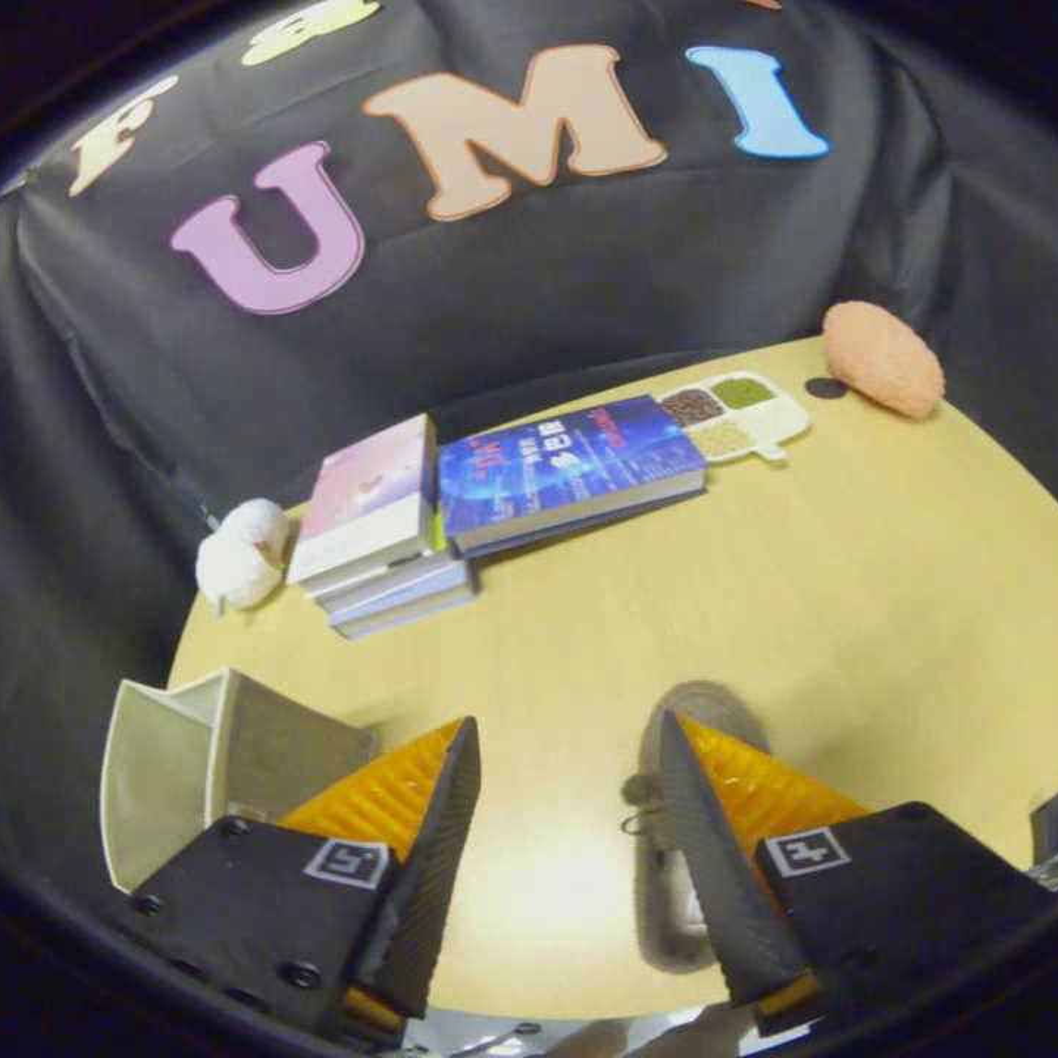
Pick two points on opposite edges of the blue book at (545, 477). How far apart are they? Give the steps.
True size ≈ 26.6 cm
Edge pixels: (443, 503), (690, 442)
Apparent size = √((690 − 443)² + (503 − 442)²) = 254 px
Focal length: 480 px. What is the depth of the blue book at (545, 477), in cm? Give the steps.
Depth = focal length × true size ÷ apparent size = 480 × 26.6 ÷ 254 = 50.3 cm
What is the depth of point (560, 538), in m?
0.491
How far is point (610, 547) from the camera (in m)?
0.463
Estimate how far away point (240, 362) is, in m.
0.608
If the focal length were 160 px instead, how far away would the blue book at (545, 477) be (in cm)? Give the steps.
Depth = focal length × true size ÷ apparent size = 160 × 26.6 ÷ 254 = 16.8 cm
